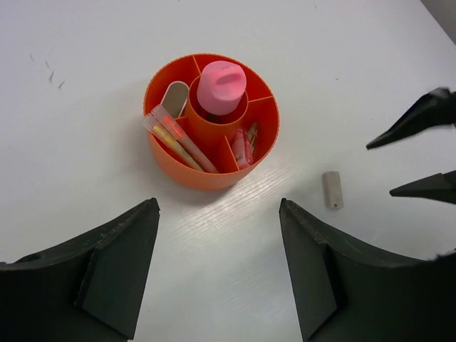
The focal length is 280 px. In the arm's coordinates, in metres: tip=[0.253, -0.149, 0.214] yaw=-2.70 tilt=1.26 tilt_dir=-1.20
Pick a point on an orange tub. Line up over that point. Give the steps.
Orange tub: at (257, 107)
Where the gripper would land: (188, 249)
Error right in the picture ≈ 0.069 m
Error up in the picture ≈ 0.157 m
Picture right, in the arm's axes = (cos(yaw), sin(yaw)) = (cos(-2.70), sin(-2.70)) = (-0.904, -0.427)
Picture up, in the arm's axes = (-sin(yaw), cos(yaw)) = (0.427, -0.904)
Move = error right * picture right + error up * picture up = 0.069 * (-0.904, -0.427) + 0.157 * (0.427, -0.904) = (0.005, -0.171) m
Target = tip + move = (0.253, -0.149) + (0.005, -0.171) = (0.258, -0.320) m
Length of the move = sqrt(0.005^2 + (-0.171)^2) = 0.171 m
Lined up before moving (within 0.02 m)? 0.171 >= 0.02, so no
